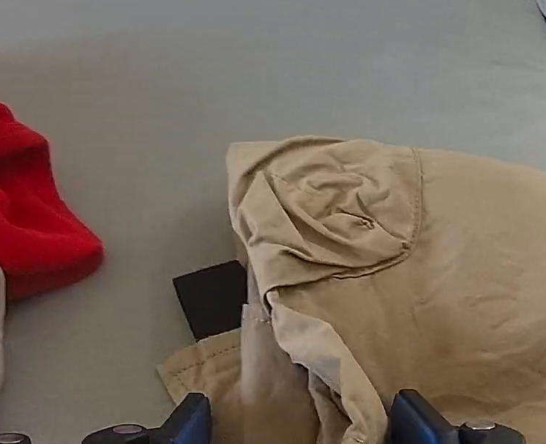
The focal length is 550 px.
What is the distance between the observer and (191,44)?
0.351 metres

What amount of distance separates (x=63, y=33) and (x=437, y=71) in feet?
0.891

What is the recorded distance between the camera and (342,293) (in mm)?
157

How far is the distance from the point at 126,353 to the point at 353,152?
10.7 cm

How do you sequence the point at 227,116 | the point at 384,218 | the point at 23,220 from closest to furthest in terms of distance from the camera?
the point at 384,218, the point at 23,220, the point at 227,116

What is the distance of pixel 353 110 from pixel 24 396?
0.795 ft

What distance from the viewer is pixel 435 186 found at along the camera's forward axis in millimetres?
182

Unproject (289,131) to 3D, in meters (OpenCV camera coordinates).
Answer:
(0.009, -0.050, 0.295)

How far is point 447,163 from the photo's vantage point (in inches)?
7.44

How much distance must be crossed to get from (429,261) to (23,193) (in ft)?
0.548

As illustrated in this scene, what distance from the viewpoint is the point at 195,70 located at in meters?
0.330

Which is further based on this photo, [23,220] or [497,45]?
[497,45]

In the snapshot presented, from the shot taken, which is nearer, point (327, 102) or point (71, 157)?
point (71, 157)

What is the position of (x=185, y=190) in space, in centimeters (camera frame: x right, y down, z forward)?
(-4.1, -1.5, 25.4)

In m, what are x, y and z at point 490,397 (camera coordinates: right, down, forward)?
(0.068, 0.054, 0.154)

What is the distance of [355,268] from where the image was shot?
161 mm

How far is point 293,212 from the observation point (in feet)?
0.550

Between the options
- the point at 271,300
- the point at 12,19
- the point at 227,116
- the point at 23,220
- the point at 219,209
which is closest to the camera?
the point at 271,300

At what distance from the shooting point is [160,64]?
33.1cm

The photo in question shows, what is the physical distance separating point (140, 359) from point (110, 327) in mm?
18

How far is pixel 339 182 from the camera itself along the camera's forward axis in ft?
0.586

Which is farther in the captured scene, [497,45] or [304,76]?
[497,45]
